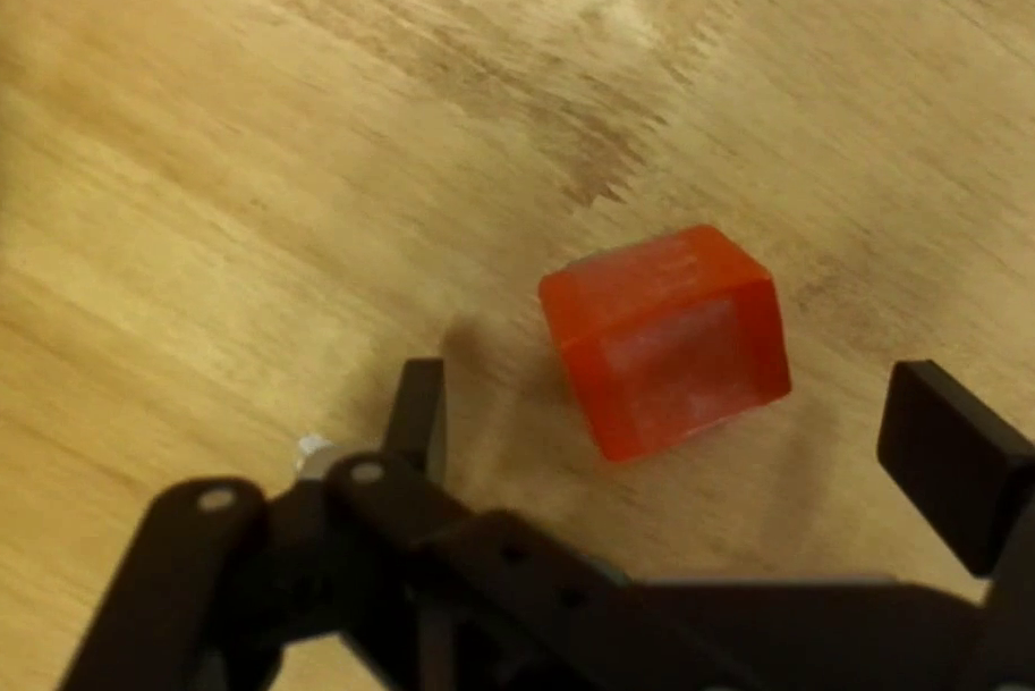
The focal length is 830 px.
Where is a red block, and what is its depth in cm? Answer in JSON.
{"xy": [664, 320], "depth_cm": 14.8}
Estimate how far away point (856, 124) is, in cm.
17.6
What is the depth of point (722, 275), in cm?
15.1
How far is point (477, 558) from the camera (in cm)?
9.0
